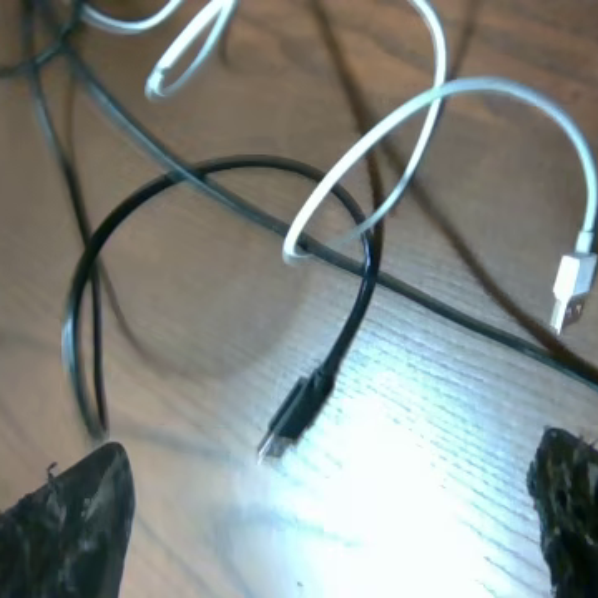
The end effector points straight at the small plug at (577, 271) after shifting 3.4 in right and 0.1 in up.
Moving straight along its axis, the tool tip reaches the level of the small plug at (577, 271) after 3.9 in.
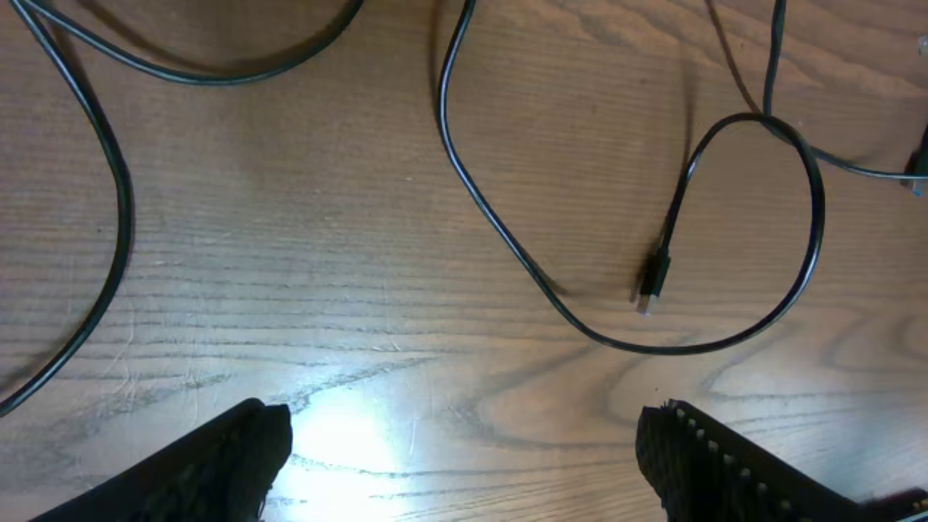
Moving straight along its axis, the tool tip reaches the level of the small plug at (659, 261) after 8.1 in.
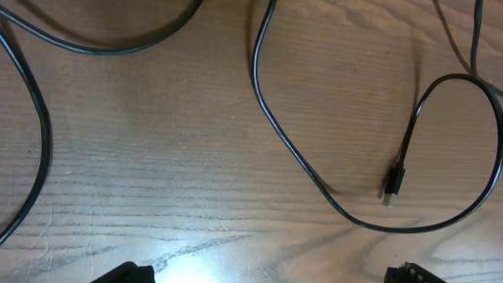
Moving straight along its axis, the tool tip reaches the level of the small plug at (397, 171) after 8.1 in.
